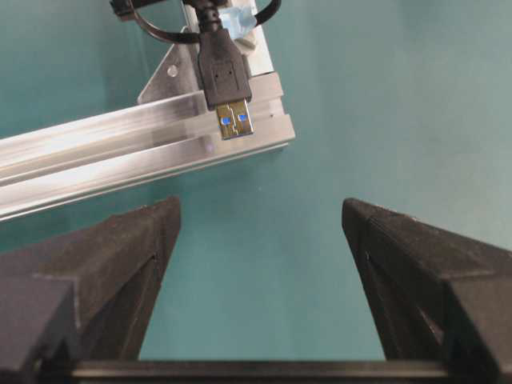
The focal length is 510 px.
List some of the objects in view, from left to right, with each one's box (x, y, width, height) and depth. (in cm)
silver aluminum rail: [0, 73, 295, 148]; 20.9 cm
black USB connector: [198, 29, 56, 110]; 18.0 cm
light blue plastic clip: [219, 6, 38, 34]; 20.7 cm

